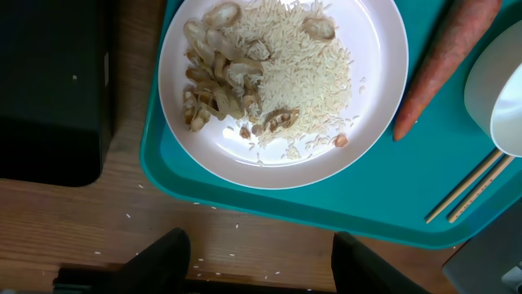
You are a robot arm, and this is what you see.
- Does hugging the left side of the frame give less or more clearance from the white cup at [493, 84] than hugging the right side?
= more
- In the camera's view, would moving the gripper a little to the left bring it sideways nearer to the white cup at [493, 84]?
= no
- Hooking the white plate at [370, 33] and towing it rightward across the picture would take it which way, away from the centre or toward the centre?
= away from the centre
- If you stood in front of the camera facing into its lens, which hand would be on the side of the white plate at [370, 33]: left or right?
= left
